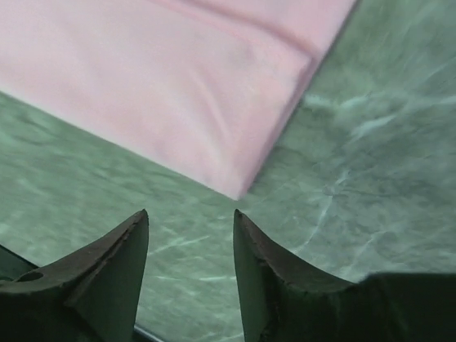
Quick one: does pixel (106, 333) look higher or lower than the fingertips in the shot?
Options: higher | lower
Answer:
lower
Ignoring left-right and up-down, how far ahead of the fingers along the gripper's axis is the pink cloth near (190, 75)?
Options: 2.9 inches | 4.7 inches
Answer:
2.9 inches
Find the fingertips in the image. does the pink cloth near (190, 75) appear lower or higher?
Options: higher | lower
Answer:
higher
